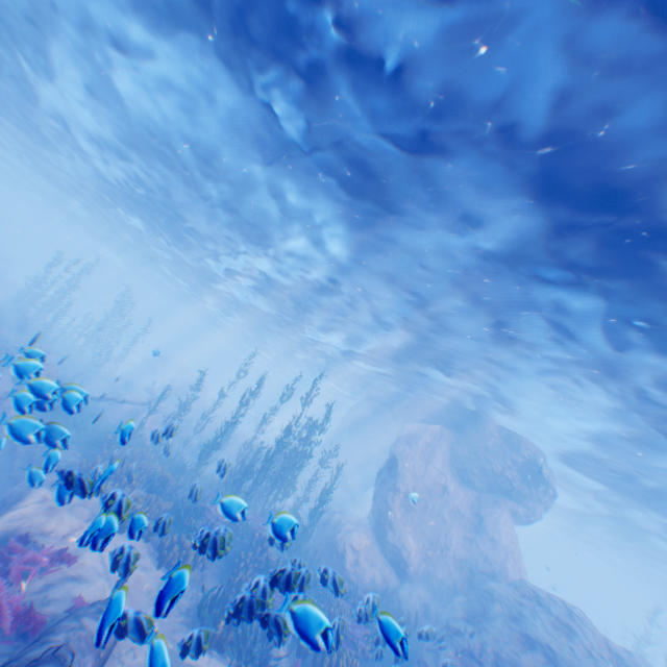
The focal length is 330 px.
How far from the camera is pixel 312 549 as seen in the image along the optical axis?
1600cm

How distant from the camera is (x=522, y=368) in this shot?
46.9 feet

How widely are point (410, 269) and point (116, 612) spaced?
11.8m

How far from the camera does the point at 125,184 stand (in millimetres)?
21359

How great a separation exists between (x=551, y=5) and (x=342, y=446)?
35.0 m

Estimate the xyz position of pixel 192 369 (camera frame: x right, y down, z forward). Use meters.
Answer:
(-18.41, 4.69, 43.47)

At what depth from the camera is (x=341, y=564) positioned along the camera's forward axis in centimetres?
1573

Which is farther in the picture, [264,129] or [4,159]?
[4,159]

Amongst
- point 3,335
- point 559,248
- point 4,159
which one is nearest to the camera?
point 559,248

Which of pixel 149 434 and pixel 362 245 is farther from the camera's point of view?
pixel 149 434

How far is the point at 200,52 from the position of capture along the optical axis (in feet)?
30.2

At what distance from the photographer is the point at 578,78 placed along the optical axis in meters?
5.49

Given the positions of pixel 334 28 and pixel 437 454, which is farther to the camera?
pixel 437 454

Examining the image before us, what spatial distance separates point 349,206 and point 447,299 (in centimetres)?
515

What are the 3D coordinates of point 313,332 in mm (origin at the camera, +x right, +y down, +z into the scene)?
(-1664, -43, 27312)

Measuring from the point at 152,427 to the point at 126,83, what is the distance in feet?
57.5

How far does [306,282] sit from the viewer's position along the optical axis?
750 inches

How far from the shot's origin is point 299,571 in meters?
6.02

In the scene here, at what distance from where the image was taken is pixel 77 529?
934 centimetres

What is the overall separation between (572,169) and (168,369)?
44.3 meters

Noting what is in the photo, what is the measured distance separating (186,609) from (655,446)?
18.5m

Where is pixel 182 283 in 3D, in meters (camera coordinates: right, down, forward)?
(-17.94, -5.90, 39.72)

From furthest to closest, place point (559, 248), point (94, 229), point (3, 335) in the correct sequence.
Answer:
point (94, 229) → point (3, 335) → point (559, 248)
